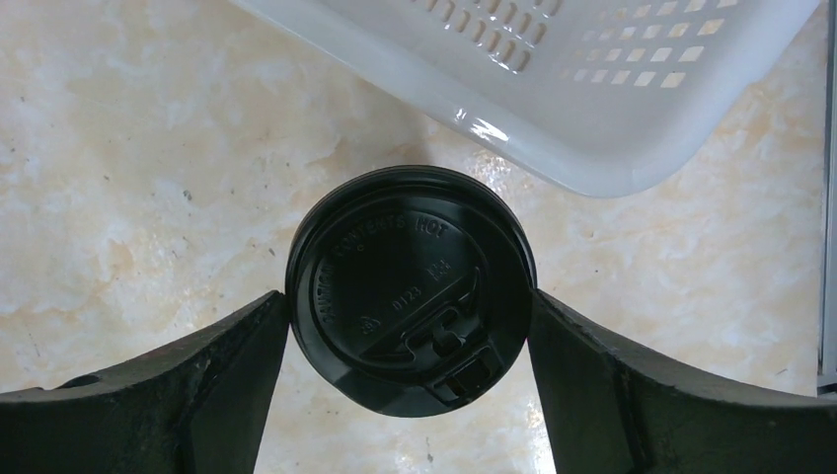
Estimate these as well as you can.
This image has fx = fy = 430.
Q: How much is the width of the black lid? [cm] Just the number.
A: 8.0
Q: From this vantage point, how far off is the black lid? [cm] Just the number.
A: 13.5
